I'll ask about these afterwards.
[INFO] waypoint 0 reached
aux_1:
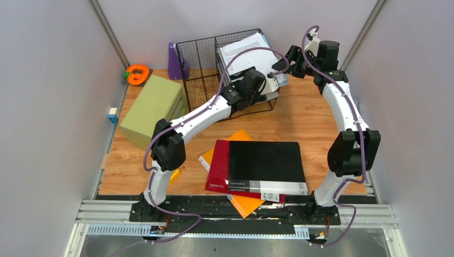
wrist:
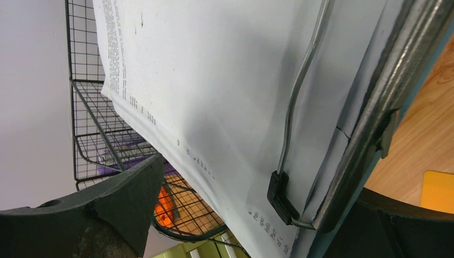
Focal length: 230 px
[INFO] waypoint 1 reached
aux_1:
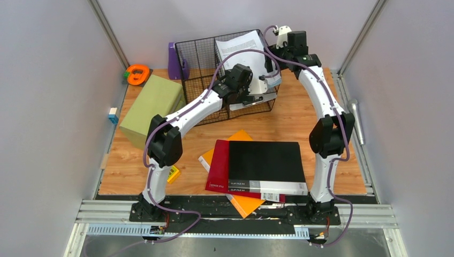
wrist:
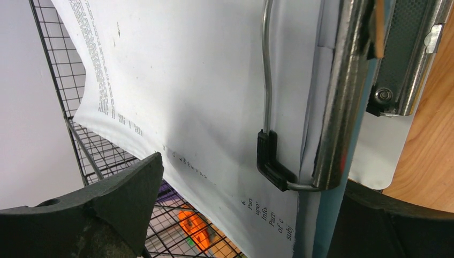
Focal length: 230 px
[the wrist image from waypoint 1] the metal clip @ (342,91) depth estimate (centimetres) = 5.7
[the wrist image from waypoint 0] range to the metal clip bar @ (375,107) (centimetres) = 5.7
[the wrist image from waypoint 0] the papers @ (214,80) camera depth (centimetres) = 11.8
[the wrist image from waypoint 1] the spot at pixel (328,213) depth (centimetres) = 7.7
